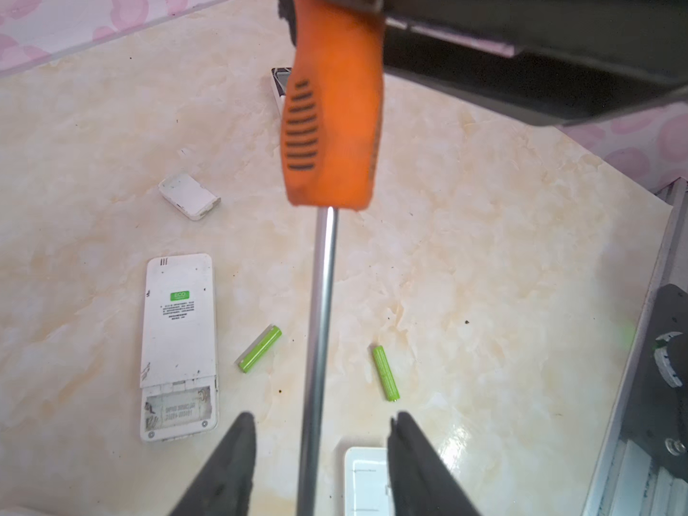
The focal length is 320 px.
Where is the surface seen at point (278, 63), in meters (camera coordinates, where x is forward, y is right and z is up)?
(0.456, -0.098, 0.266)

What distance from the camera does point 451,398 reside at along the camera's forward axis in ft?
0.980

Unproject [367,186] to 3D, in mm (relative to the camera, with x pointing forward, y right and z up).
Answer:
(68, 5, 14)

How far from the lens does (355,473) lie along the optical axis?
25.3 cm

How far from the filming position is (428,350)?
314 millimetres

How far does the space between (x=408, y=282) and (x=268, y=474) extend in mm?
204

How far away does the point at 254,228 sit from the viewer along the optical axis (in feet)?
1.080

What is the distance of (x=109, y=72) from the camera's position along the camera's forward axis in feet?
1.249

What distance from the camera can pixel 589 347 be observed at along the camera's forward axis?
14.02 inches

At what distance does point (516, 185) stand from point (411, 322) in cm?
25.5

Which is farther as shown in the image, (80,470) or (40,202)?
(40,202)

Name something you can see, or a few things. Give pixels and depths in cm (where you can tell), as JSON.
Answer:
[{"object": "white remote control", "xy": [178, 347], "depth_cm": 24.9}, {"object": "white cover", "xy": [364, 487], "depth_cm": 25.1}, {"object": "screwdriver", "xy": [334, 108]}]

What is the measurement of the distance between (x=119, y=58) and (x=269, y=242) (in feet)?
1.065

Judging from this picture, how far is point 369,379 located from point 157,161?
308mm

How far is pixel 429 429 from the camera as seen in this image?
0.927 ft

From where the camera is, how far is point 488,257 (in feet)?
1.244

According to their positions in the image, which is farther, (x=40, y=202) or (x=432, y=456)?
(x=40, y=202)

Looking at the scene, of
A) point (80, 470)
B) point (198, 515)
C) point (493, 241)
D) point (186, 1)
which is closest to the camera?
point (198, 515)
